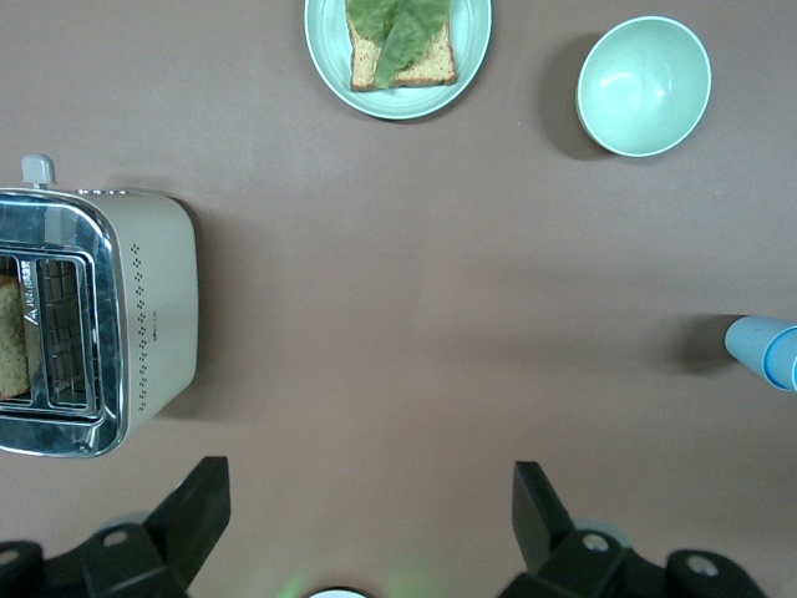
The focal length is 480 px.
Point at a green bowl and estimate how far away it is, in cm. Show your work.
Position in the image: (643, 90)
Endpoints: (578, 86), (710, 86)
Size in the image = 710 − 578 = 132 px
Real size ≈ 13.2 cm
Depth = focal length × real size ÷ size in the image = 480 × 13.2 ÷ 132 = 48.0 cm
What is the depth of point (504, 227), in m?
0.579
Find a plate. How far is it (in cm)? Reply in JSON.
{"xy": [325, 30], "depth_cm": 52.7}
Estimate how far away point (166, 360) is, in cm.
52.1
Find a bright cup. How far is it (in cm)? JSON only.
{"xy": [751, 335], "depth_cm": 55.1}
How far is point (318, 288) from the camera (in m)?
0.599
